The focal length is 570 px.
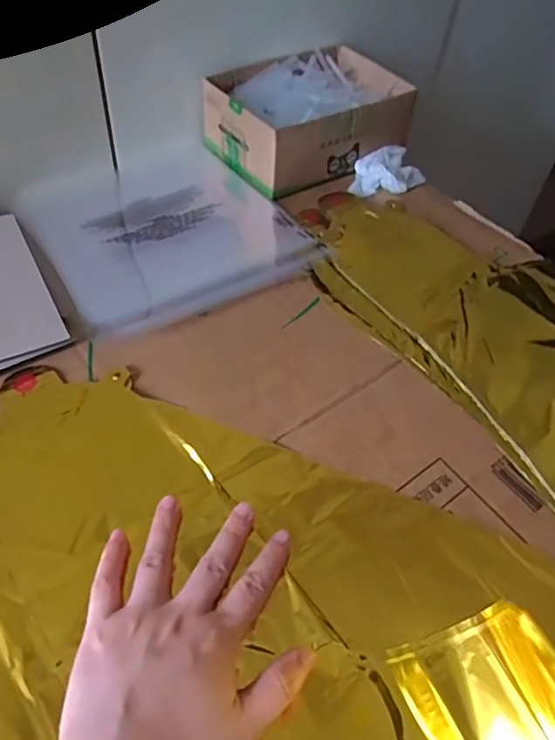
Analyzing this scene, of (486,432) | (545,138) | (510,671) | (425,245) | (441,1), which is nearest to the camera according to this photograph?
(510,671)

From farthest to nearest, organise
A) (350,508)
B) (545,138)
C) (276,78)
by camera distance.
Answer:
(545,138) → (276,78) → (350,508)

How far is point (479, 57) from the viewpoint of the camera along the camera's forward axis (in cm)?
116.1

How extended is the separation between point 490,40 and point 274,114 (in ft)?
2.606

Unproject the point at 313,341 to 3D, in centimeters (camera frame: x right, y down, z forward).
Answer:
(2.8, -2.2, 44.9)

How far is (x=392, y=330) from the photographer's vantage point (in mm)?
459

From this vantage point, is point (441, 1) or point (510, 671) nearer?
point (510, 671)

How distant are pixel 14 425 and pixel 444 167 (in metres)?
1.237

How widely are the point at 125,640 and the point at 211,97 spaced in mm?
498

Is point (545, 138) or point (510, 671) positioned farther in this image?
point (545, 138)

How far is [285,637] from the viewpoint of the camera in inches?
12.37

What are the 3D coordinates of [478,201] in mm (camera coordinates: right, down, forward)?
(484, -407, 1379)

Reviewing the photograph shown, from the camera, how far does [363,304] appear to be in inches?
18.75

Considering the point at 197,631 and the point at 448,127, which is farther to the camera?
the point at 448,127

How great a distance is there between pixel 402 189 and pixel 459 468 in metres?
0.319

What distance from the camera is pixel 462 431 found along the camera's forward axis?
0.409 meters

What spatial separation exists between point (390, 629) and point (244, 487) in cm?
11.8

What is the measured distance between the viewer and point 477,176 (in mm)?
1340

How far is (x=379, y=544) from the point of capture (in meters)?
0.350

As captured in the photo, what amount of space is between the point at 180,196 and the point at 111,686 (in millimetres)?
426

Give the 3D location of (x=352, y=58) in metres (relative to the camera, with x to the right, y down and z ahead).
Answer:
(0.084, -0.352, 0.646)

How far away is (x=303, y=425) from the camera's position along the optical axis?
40.1 centimetres

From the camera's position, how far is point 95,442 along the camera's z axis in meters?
0.377
